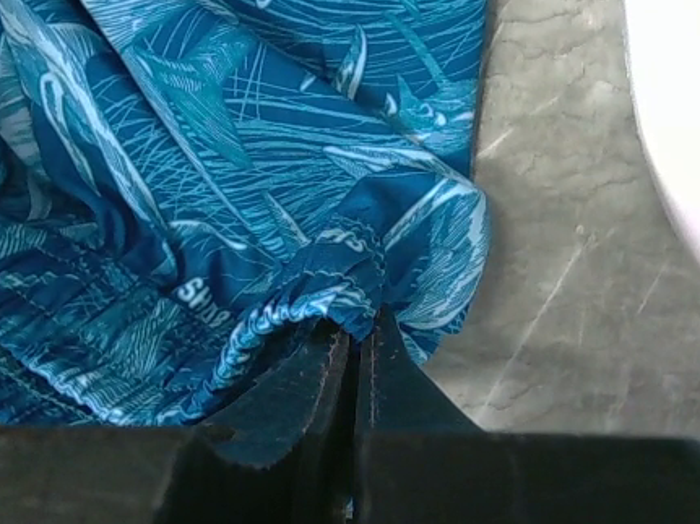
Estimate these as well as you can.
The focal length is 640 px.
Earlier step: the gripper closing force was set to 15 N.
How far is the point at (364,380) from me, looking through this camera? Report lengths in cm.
9.8cm
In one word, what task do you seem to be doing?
Folding
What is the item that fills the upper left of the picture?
Blue patterned clothing, likely shorts
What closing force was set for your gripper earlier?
The gripper closing force was set to 15 N.
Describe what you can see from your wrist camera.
A dark gripper at the bottom of the view is pinching a piece of blue patterned fabric with a gathered, elastic-looking edge. The fabric lies on a grey, marbled-looking surface with lighter streaks. Part of a plain white object shows at the upper right.
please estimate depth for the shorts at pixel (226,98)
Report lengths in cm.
16.2cm
